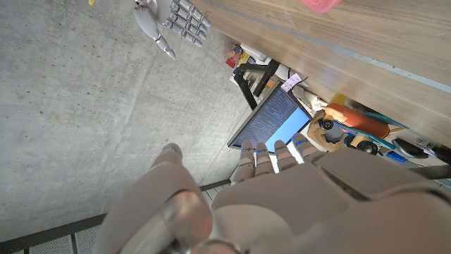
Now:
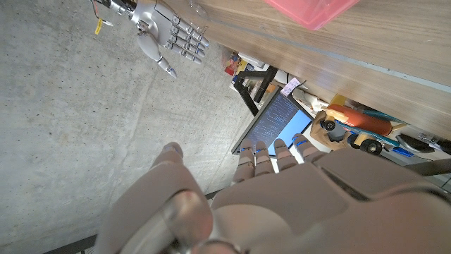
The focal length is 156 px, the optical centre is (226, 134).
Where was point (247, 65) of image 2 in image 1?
[249, 58]
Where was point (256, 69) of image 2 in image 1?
[258, 62]
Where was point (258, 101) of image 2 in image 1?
[257, 96]
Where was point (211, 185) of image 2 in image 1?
[206, 177]
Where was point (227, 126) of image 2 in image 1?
[225, 120]
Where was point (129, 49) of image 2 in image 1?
[127, 30]
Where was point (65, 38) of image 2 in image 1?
[60, 12]
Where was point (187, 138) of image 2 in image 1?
[184, 129]
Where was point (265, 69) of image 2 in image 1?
[267, 63]
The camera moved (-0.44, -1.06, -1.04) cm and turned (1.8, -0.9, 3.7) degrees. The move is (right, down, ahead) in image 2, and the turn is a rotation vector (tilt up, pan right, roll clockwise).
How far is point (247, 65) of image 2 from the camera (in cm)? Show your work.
Same point in image 1: (249, 58)
Lens distortion: small, but non-square pixels can throw off triangulation
Depth by eye ≈ 106.4 cm
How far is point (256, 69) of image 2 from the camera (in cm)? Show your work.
Same point in image 1: (258, 62)
Lens distortion: small, but non-square pixels can throw off triangulation
Depth by eye ≈ 100.9 cm
